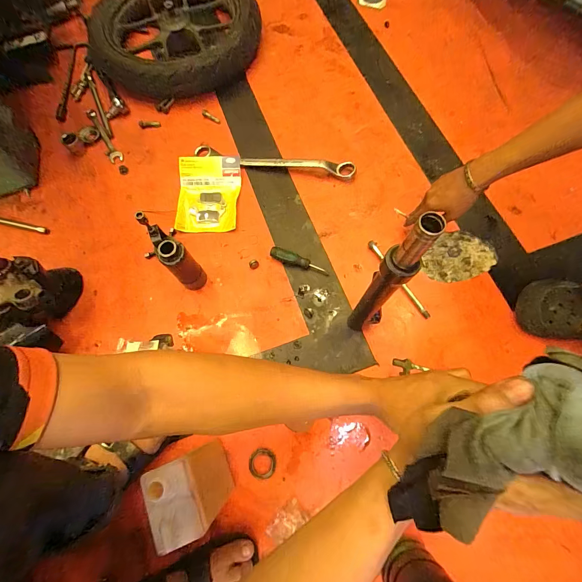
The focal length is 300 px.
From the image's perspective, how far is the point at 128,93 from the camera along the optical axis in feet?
3.03

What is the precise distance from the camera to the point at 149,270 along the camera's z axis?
698 millimetres

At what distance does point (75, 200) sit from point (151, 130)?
28.4 cm

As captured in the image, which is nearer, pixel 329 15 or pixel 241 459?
pixel 241 459

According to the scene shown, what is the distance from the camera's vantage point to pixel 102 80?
0.95 metres

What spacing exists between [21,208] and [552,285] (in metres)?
1.28

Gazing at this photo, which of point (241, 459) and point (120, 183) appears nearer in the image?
point (241, 459)

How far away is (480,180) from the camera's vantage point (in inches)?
19.97

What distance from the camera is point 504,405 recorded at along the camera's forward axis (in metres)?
0.18

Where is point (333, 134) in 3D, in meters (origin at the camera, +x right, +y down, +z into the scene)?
(0.115, -0.428, 0.832)

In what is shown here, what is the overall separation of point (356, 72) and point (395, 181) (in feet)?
1.25

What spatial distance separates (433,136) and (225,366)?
2.656ft

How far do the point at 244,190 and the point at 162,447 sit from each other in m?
0.58

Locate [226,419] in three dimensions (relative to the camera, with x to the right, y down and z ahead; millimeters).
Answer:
(-60, 119, 282)

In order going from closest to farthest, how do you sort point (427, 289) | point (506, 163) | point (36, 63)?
point (506, 163)
point (427, 289)
point (36, 63)

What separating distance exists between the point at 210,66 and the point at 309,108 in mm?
280

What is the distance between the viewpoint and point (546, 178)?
0.71 metres

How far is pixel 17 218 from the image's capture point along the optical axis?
778 millimetres

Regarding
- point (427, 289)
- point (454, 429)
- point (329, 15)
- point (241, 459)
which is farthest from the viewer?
point (329, 15)

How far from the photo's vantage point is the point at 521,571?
1.656 ft

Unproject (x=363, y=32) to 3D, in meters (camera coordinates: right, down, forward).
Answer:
(0.219, -0.778, 0.915)

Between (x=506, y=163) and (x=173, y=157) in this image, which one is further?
(x=173, y=157)

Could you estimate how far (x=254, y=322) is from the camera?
645 mm
